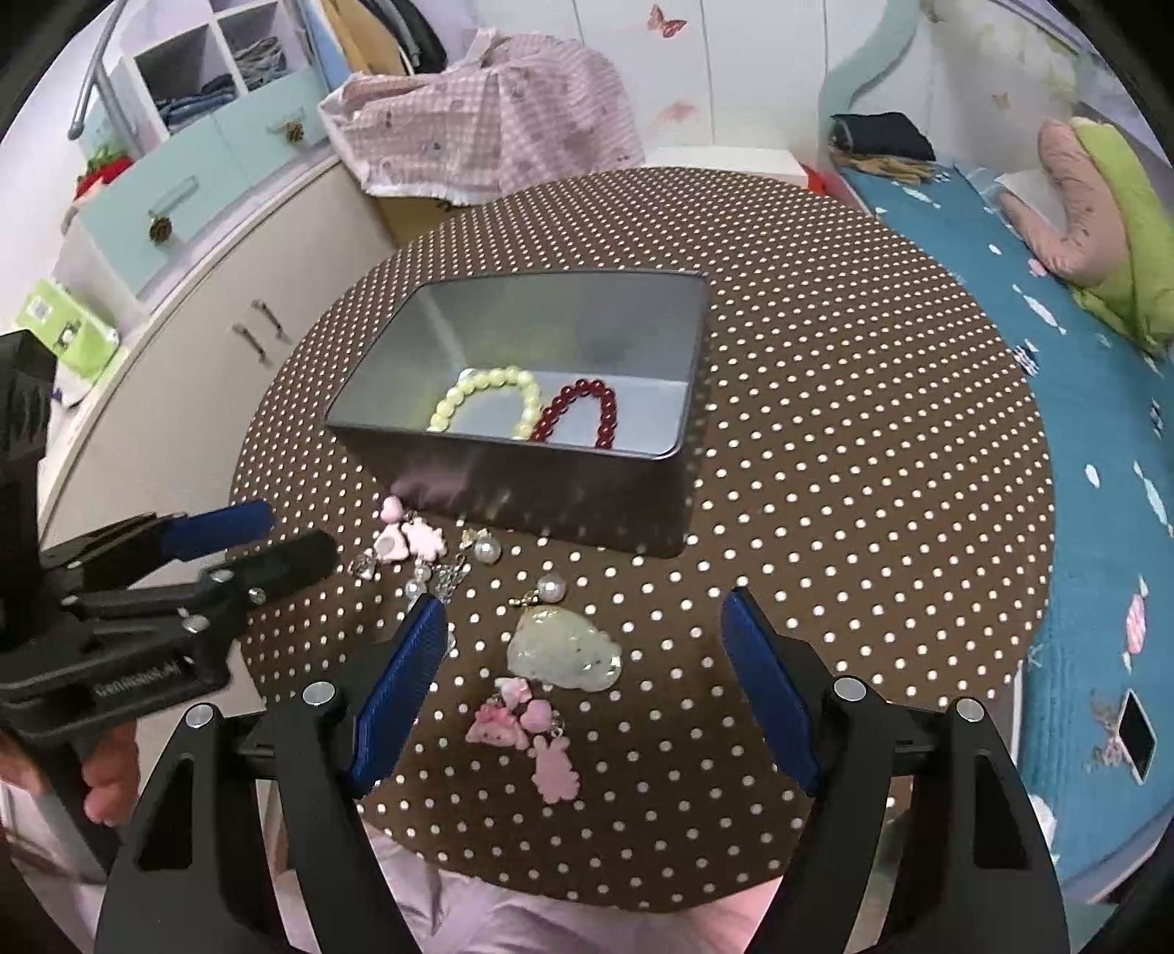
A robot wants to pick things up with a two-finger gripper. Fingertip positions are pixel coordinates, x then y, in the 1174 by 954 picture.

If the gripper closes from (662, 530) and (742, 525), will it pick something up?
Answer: No

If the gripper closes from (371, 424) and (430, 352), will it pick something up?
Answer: No

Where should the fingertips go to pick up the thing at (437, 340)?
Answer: [[468, 545], [509, 431]]

